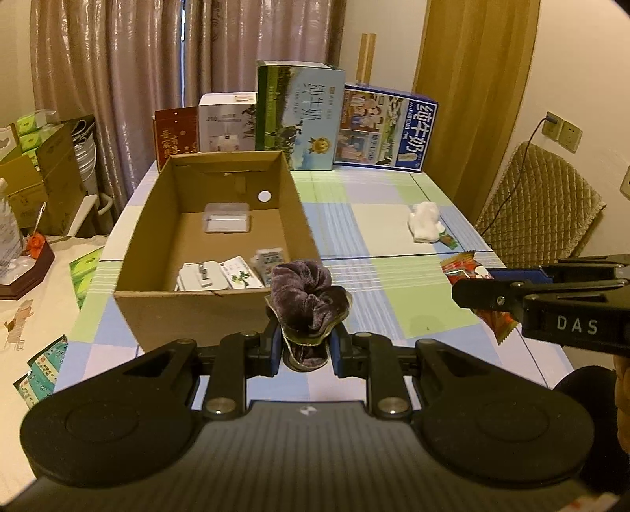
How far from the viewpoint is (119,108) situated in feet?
4.063

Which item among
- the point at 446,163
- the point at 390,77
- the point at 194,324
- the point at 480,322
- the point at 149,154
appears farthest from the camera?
the point at 149,154

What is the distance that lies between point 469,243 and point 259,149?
543mm

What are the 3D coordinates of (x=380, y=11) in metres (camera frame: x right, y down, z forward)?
(0.281, -0.913, 0.823)

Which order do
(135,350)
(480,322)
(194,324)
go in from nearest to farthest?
(194,324)
(135,350)
(480,322)

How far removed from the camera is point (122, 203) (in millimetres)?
1551

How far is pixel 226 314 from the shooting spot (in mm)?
274

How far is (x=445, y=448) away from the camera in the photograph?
0.043 m

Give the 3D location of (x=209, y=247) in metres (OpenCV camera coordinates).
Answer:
(-0.172, -0.002, 0.494)

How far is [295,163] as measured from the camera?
0.734 m

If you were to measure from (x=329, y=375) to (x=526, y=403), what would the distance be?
31.4 centimetres

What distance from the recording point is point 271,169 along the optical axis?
21.07 inches

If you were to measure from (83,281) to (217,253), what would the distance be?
1.491 ft

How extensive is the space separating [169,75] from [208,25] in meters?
0.334

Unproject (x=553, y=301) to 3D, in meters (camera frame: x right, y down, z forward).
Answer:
(0.106, 0.022, 0.092)

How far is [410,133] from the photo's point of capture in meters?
0.746

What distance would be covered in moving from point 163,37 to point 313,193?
4.225ft

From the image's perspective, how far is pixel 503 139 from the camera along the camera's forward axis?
0.920 meters

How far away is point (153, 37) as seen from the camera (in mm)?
1055

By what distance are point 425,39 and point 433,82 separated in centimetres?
14.4

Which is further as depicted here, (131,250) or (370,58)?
(370,58)

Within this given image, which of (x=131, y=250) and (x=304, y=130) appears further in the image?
(x=304, y=130)

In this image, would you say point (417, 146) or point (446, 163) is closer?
point (417, 146)
